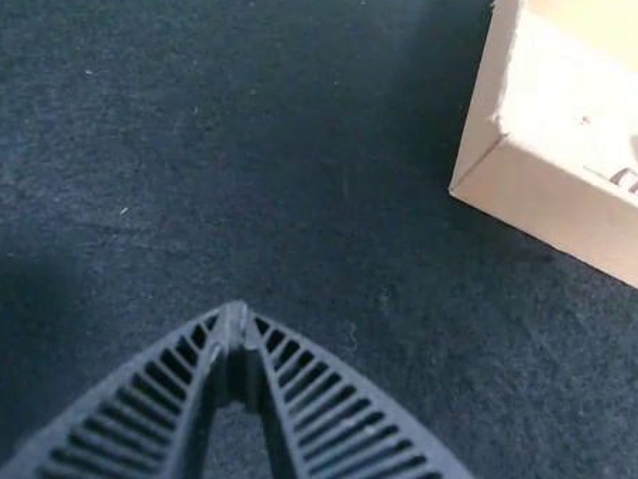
[INFO] depth to the point at column 26, row 342: 8 in.
[INFO] the point at column 316, row 82 camera range: 11 in.
[INFO] distance from camera to the point at column 57, row 238: 8 in.
